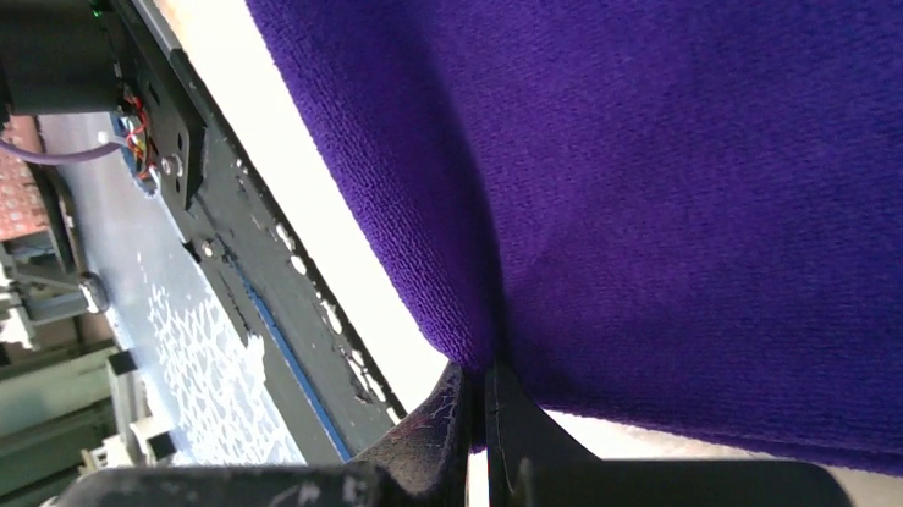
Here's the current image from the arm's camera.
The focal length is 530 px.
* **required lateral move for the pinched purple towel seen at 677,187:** Right.
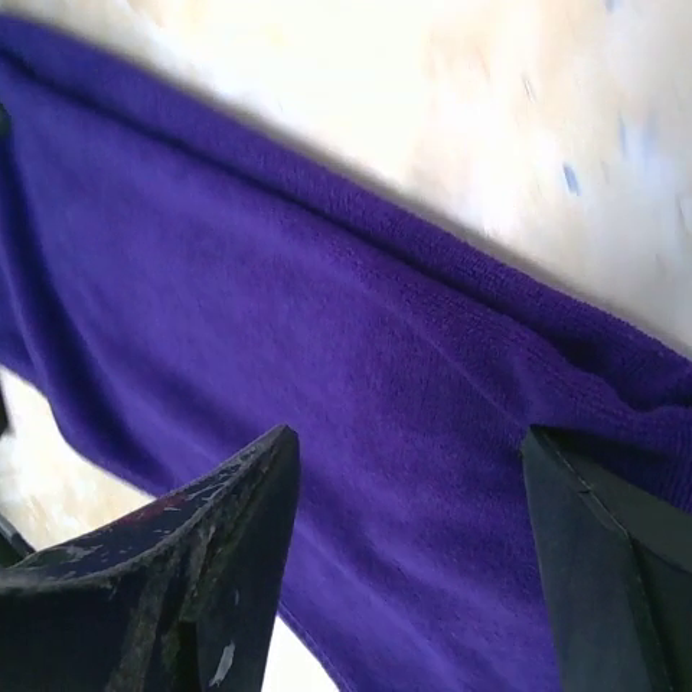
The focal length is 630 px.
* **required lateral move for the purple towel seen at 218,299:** Left.
